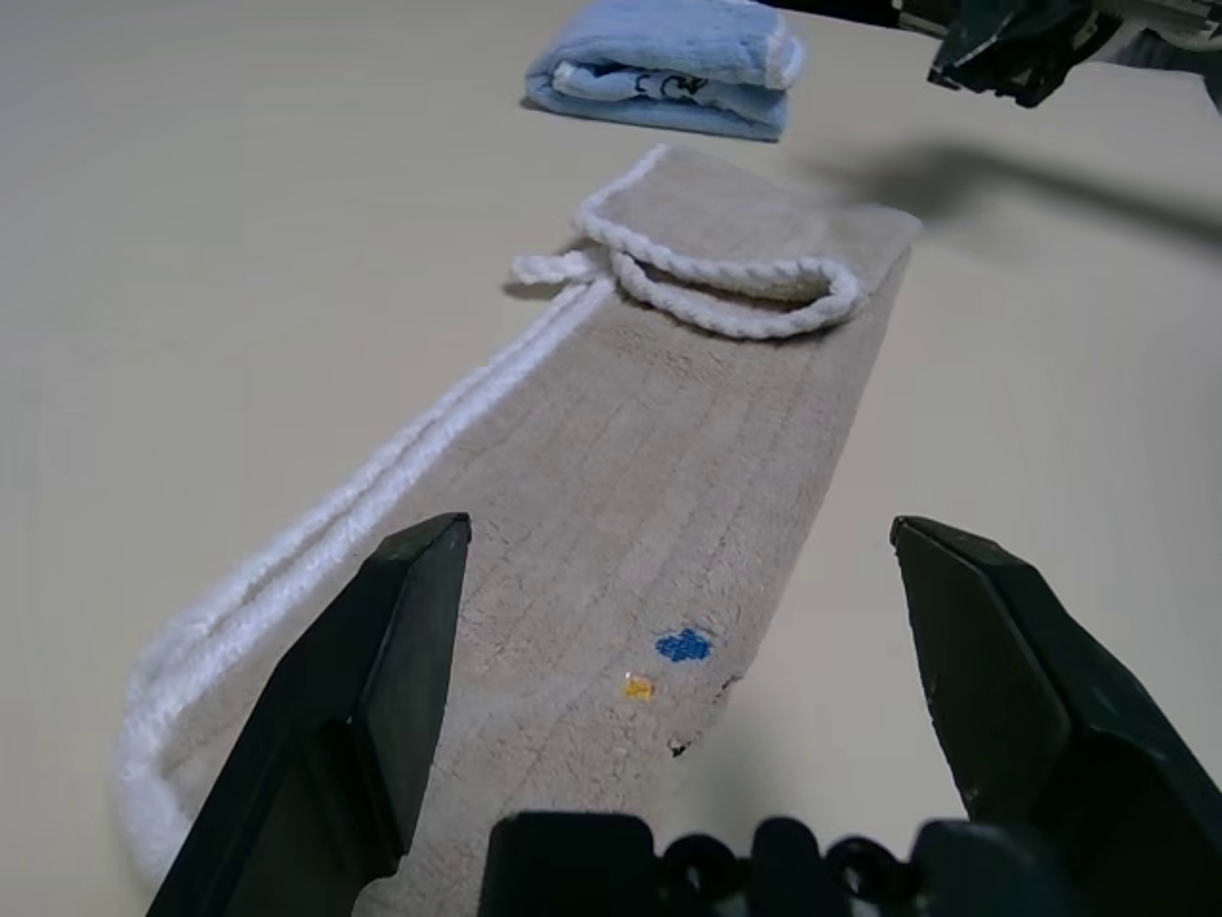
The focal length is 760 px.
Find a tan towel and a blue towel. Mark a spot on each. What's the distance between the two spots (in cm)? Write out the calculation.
Tan towel: at (638, 459), depth ≈ 23.7 cm
Blue towel: at (690, 65), depth ≈ 43.2 cm
Gap across the image ≈ 23.3 cm
Depth gap = 43.2 - 23.7 = 19.5 cm
Total distance = √(gap across the image² + depth gap²) = √(23.3² + 19.5²) = 30.4 cm
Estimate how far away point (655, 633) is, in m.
0.19
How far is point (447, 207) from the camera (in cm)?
37.1
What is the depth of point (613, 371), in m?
0.27
